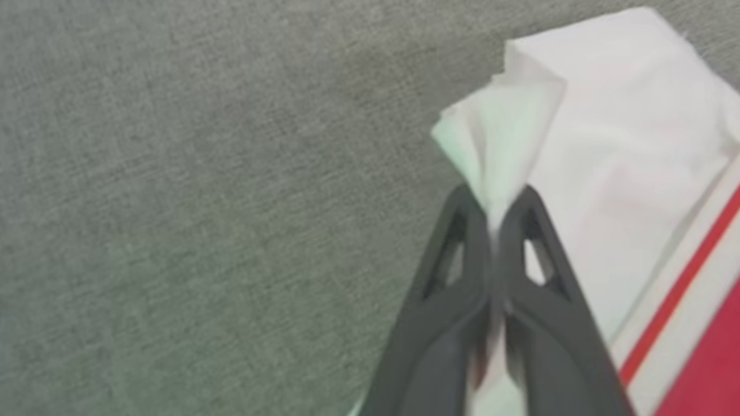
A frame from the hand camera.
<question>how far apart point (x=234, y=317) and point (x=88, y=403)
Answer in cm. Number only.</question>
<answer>3.5</answer>
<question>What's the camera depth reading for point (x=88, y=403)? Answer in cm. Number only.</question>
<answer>16.5</answer>
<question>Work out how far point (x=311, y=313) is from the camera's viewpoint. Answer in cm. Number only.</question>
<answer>16.9</answer>
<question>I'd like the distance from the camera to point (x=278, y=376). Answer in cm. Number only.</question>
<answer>16.5</answer>
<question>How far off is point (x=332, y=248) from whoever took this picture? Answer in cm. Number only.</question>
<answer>17.3</answer>
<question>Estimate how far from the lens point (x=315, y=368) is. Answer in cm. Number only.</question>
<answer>16.5</answer>
